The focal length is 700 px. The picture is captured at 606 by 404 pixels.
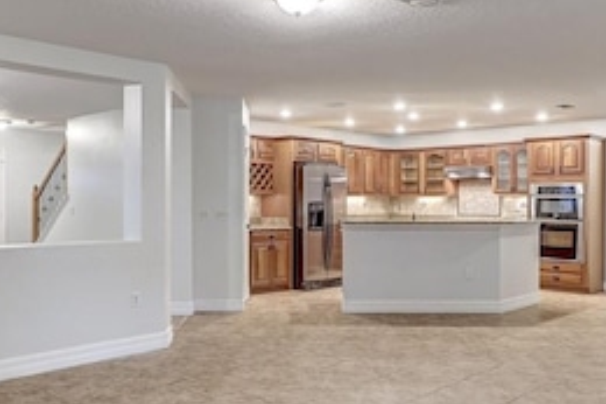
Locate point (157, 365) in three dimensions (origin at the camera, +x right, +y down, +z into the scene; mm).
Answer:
(-1103, 1239, 5114)

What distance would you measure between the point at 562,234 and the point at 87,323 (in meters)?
6.96

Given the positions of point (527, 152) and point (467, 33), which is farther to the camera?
point (527, 152)

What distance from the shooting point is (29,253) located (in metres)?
4.98

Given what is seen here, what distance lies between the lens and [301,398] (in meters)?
4.23

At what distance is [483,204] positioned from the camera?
442 inches

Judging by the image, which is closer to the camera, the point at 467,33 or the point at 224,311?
the point at 467,33

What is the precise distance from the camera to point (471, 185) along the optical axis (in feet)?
37.1

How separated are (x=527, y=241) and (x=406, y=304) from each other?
1783 mm

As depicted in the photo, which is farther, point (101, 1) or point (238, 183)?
point (238, 183)

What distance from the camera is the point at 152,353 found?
5538 mm

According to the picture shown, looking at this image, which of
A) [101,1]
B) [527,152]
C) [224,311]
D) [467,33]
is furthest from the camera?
[527,152]

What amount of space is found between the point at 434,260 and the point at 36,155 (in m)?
6.46

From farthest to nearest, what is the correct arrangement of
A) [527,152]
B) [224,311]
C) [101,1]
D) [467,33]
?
[527,152]
[224,311]
[467,33]
[101,1]

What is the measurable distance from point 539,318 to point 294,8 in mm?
4908

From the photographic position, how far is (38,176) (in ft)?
35.4

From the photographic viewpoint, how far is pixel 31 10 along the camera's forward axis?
4281mm

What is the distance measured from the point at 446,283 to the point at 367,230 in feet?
3.53

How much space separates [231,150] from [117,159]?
1.26 m

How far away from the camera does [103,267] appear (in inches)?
214

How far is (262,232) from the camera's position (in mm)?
9273

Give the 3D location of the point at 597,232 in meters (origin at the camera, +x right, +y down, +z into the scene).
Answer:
(4.03, 0.46, 9.75)

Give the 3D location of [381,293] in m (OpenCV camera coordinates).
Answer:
(0.87, 1.05, 7.87)
